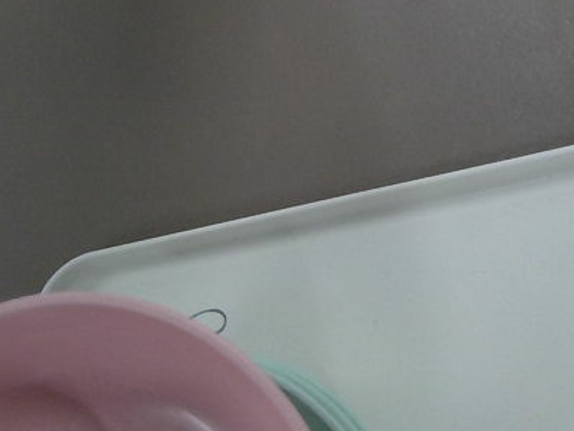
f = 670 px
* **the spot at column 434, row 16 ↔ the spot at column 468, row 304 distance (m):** 0.13
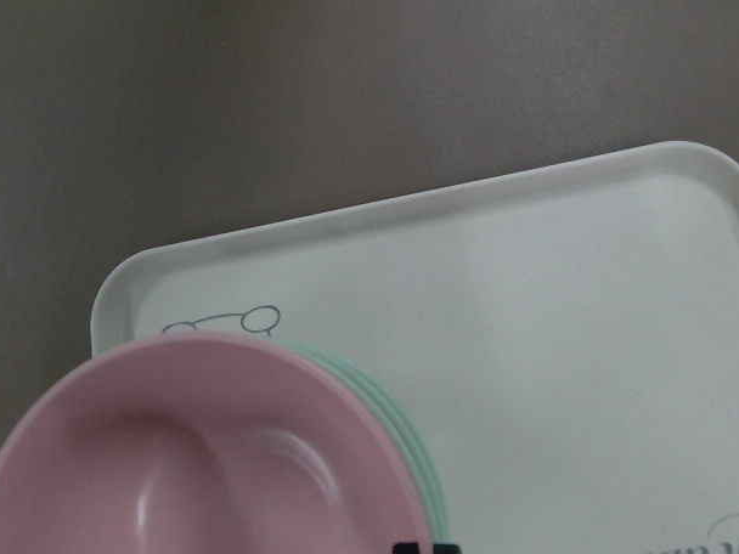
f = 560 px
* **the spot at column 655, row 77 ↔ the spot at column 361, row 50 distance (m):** 0.14
